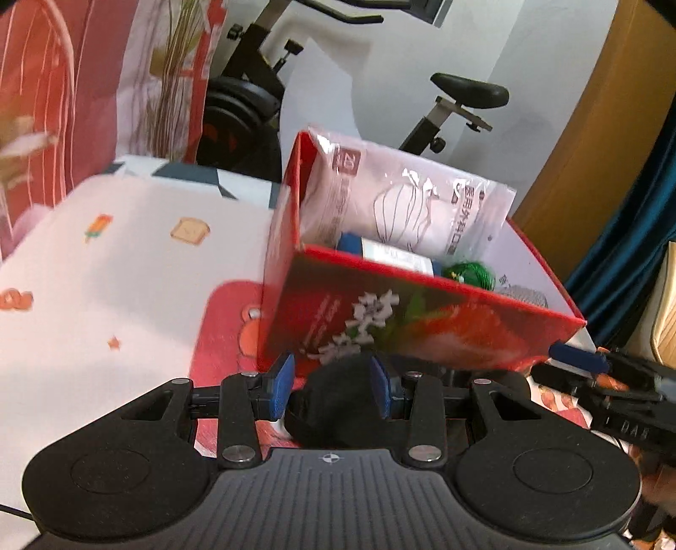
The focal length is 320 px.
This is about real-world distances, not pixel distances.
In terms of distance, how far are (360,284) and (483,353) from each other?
0.477 ft

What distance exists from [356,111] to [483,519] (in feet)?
3.894

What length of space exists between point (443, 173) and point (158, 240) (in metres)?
0.337

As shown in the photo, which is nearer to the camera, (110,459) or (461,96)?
(110,459)

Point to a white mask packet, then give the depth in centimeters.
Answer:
(414,212), 35.4 centimeters

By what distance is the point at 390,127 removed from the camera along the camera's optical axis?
1.058m

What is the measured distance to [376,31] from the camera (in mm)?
831

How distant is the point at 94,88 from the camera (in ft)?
0.837

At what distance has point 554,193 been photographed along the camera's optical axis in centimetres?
62.5

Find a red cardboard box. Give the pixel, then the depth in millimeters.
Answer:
(423, 326), 212 millimeters

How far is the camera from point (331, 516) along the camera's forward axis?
0.042 meters

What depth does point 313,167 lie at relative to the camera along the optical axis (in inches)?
12.31

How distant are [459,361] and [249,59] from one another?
0.870m

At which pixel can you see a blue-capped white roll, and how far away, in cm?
[393,252], 33.5 cm

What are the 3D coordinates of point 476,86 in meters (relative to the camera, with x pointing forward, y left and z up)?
(0.687, -0.402, 0.555)

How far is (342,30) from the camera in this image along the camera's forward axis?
0.827m

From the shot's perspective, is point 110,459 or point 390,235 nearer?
point 110,459

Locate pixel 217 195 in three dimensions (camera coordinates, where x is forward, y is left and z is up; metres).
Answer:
(0.399, 0.157, 0.122)

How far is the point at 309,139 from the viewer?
303 mm

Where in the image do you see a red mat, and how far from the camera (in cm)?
[228, 330], 25.9 cm

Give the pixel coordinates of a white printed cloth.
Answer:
[127,275]

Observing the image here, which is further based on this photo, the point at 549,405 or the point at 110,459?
the point at 549,405
